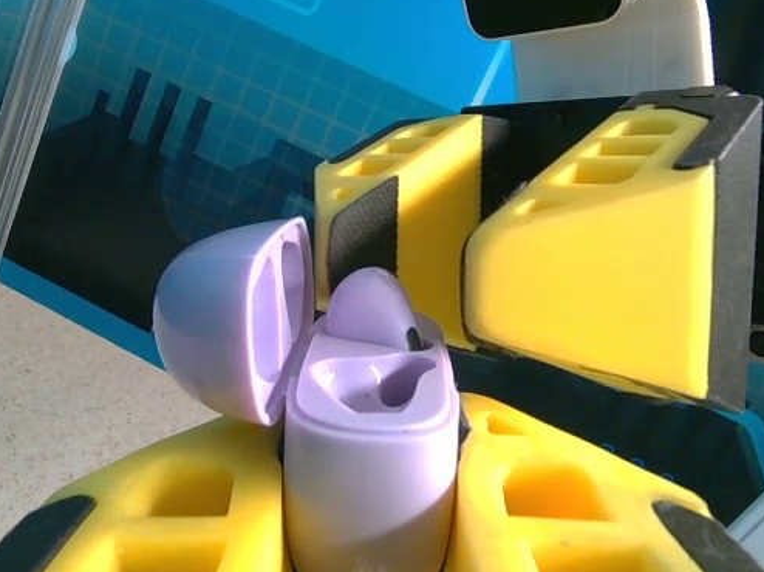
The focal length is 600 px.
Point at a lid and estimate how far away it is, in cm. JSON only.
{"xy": [232, 313], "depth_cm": 6.5}
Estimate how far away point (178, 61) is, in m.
0.721
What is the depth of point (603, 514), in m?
0.062
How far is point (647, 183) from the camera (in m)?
0.088
